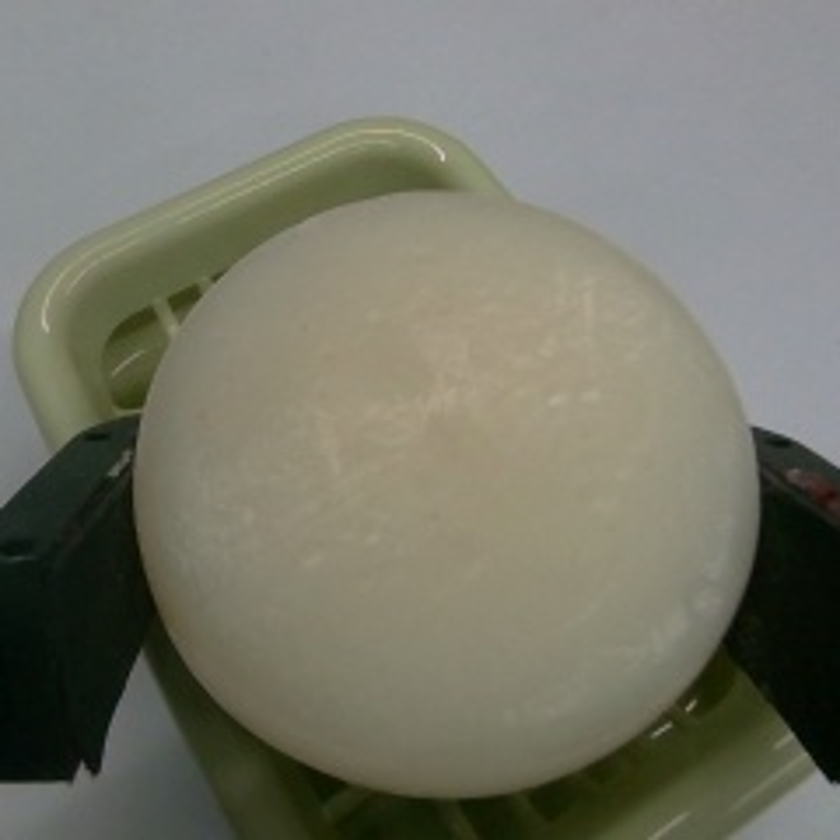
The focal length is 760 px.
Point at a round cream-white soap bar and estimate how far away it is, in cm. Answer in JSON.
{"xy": [446, 477], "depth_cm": 7.0}
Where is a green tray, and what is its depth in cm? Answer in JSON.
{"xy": [698, 775], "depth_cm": 9.4}
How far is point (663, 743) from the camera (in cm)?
10.2
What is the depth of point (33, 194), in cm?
16.5
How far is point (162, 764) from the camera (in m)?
0.123
